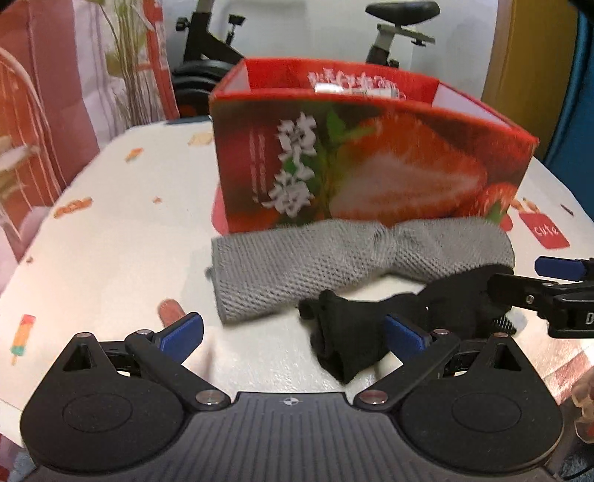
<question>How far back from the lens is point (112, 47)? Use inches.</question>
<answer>13.5 inches.</answer>
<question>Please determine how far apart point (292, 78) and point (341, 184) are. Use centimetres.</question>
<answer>22.9 centimetres.</answer>
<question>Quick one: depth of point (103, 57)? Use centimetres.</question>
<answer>33.2 centimetres.</answer>
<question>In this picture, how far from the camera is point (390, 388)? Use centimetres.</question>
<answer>6.4 centimetres.</answer>
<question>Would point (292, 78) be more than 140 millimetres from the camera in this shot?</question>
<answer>Yes.</answer>
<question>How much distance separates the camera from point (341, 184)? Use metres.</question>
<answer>0.218 metres.</answer>
